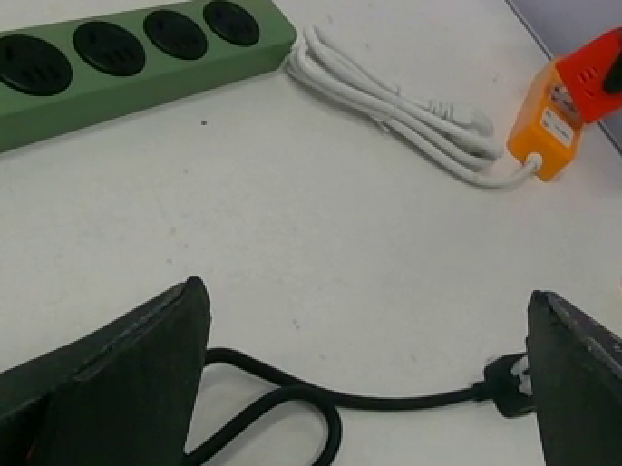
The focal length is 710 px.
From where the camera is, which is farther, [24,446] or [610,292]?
[610,292]

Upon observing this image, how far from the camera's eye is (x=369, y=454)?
0.35 m

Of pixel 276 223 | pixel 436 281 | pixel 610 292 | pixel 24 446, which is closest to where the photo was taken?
pixel 24 446

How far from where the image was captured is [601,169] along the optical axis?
0.65 metres

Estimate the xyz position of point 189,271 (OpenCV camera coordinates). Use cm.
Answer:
(-5.9, 1.9, 36.4)

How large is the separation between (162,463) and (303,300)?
26.4cm

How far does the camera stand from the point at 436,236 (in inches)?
18.62

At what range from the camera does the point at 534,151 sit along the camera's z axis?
57.3cm

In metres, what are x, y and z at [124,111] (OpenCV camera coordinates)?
(-0.099, -0.065, 0.393)

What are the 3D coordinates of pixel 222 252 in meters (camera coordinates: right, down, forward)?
(-0.045, 0.010, 0.379)

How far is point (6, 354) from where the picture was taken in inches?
11.79

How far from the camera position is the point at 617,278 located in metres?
0.56

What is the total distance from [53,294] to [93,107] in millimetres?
102

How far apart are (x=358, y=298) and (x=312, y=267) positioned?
0.104 feet

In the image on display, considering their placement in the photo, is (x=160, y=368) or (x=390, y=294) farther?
(x=390, y=294)

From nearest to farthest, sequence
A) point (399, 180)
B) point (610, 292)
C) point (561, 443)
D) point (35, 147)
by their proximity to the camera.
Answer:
1. point (561, 443)
2. point (35, 147)
3. point (399, 180)
4. point (610, 292)

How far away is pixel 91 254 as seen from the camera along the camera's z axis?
0.34m

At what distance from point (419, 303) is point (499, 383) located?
0.220 ft

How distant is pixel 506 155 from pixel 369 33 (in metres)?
0.15

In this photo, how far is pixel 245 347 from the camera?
355mm

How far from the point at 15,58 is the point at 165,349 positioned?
0.27 meters

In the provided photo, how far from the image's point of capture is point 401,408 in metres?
0.38

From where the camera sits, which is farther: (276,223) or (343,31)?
(343,31)
